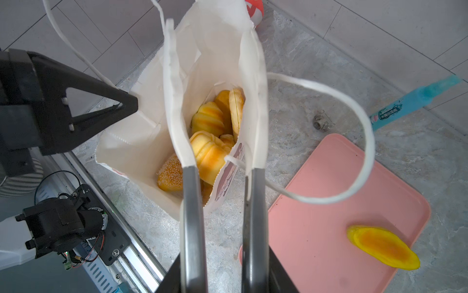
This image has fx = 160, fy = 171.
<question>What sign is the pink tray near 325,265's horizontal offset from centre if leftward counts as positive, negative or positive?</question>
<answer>Negative.</answer>
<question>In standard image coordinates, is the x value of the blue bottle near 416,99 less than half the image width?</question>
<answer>No.</answer>
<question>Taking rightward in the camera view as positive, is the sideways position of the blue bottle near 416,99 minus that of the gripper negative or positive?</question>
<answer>Positive.</answer>
